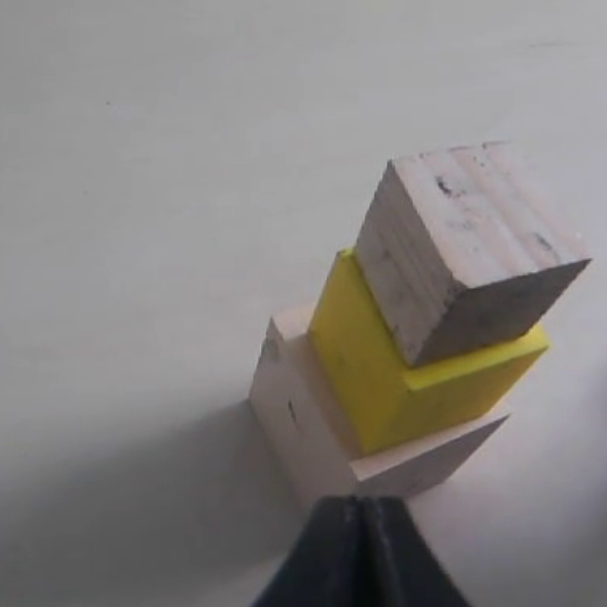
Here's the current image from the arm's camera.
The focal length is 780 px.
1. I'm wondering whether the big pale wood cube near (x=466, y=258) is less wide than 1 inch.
no
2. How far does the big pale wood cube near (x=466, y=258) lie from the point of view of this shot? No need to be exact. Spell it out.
nine inches
